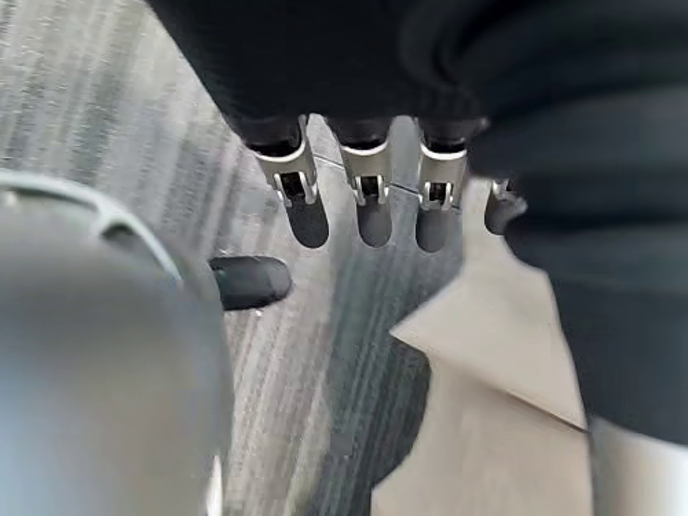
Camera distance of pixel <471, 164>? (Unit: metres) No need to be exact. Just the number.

0.07

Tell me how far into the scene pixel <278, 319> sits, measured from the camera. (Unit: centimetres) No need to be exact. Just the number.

55

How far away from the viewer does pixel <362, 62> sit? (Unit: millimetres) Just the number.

71

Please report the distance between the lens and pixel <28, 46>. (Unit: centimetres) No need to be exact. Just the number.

51

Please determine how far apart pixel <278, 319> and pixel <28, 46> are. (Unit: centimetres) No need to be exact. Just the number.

41

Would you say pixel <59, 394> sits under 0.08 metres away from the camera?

Nope

